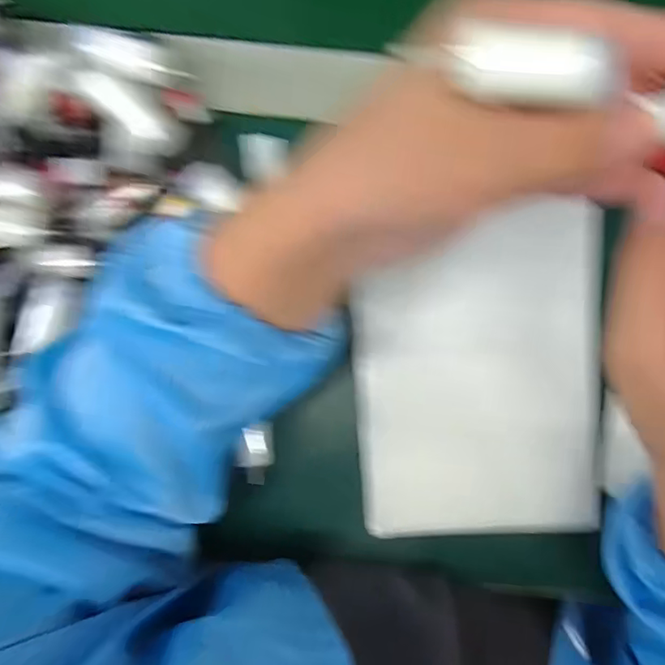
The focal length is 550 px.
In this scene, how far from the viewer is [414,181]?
21.8 cm

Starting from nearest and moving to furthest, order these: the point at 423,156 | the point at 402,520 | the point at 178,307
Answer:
1. the point at 423,156
2. the point at 178,307
3. the point at 402,520

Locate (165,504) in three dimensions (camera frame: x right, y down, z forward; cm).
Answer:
(-8.4, 9.0, 29.0)

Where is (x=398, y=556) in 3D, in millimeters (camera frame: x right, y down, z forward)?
(46, 157, 366)

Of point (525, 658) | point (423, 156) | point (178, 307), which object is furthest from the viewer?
point (525, 658)

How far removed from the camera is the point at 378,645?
245mm

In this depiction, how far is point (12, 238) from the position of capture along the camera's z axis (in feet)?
1.146

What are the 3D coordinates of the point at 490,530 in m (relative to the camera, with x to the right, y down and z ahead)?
(0.109, 0.137, 0.355)

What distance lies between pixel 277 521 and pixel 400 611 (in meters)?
0.121

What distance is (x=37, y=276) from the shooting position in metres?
0.357

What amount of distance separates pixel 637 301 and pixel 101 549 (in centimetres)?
27.5

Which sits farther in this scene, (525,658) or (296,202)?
(525,658)

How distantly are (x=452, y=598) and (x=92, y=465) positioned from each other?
0.210 metres

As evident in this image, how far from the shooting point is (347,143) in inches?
8.18

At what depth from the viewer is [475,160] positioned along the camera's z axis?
213 mm

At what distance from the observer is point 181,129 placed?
372 millimetres

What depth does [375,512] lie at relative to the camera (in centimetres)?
35.7

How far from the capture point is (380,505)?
35.8 centimetres

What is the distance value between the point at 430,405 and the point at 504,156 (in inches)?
7.49

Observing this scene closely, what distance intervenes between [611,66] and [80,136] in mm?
300

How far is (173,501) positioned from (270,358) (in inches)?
4.10

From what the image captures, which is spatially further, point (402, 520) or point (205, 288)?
point (402, 520)

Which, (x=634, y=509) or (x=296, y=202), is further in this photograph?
(x=634, y=509)
